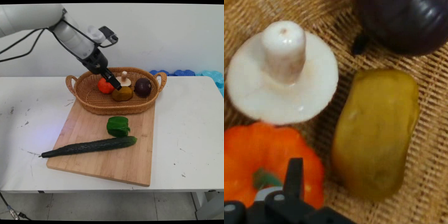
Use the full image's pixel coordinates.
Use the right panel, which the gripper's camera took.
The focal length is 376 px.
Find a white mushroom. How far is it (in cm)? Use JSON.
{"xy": [284, 75], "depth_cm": 24.9}
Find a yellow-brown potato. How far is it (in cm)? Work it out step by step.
Pixel: (377, 131)
Opposite edges: (358, 198), (389, 69)
Size in pixels = sqrt((389 - 358)^2 + (198 - 69)^2) = 133 px
True size ≈ 9.1 cm
Distance = focal length * true size / size in pixels = 376 * 9.1 / 133 = 25.7 cm
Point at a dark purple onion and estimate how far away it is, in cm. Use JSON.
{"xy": [407, 9], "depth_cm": 24.3}
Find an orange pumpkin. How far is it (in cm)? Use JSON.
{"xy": [258, 171], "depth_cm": 22.8}
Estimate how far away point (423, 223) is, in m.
0.279
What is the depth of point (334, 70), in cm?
27.3
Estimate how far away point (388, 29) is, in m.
0.254
